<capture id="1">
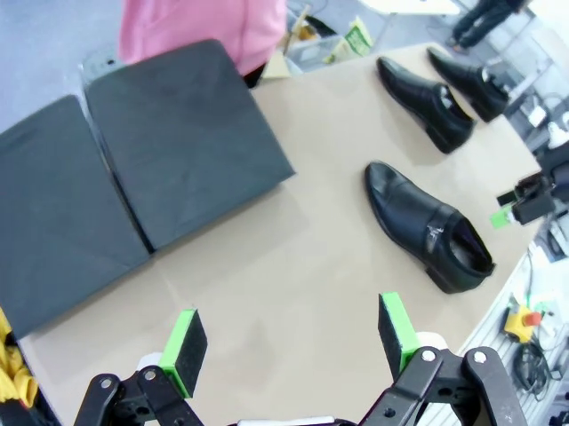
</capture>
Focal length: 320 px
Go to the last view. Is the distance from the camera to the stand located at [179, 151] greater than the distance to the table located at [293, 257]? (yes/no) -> no
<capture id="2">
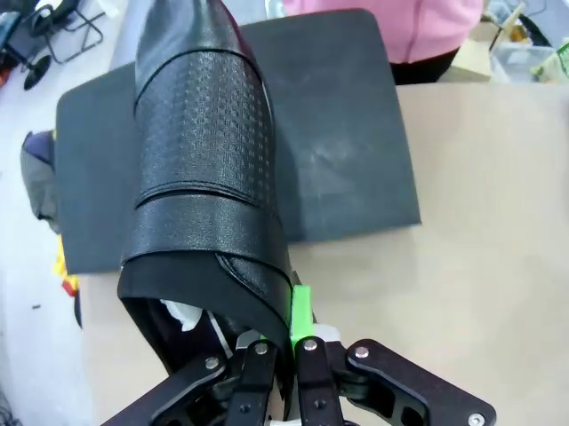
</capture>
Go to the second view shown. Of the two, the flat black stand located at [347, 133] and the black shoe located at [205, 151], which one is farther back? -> The flat black stand, it's more distant.
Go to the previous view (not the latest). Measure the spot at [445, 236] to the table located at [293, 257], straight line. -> That's roughly 232 mm.
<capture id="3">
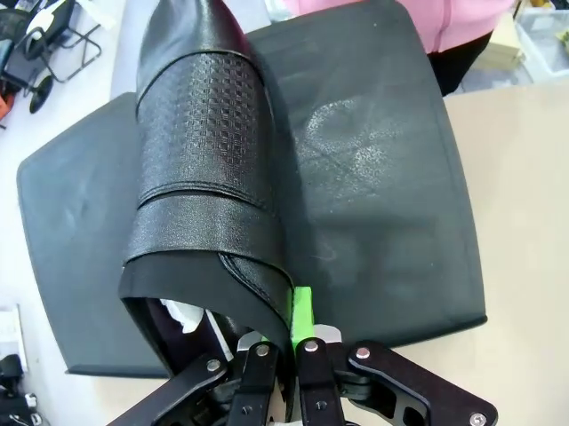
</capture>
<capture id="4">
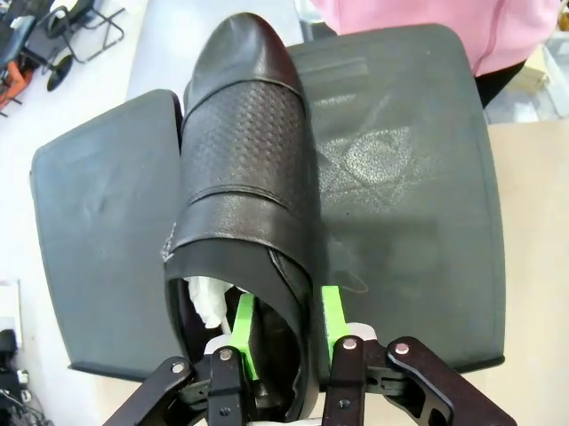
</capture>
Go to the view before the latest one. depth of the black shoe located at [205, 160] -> The camera is 125 mm from the black shoe located at [205, 160].
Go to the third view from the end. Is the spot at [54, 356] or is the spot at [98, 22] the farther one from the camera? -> The spot at [98, 22] is farther.
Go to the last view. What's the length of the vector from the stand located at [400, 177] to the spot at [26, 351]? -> Approximately 2653 mm.
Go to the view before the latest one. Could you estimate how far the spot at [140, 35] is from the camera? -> Maybe 1778 mm.
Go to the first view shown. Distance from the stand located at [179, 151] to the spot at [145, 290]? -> roughly 190 mm
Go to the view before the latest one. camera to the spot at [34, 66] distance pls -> I'd estimate 1922 mm.
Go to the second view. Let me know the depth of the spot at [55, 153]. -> Around 356 mm.
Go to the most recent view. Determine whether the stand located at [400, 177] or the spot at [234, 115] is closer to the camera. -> Closer: the spot at [234, 115]
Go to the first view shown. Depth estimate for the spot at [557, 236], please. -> Looks like 1956 mm.
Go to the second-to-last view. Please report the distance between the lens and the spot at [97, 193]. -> About 258 mm.
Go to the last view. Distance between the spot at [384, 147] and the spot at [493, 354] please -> It's about 174 mm.
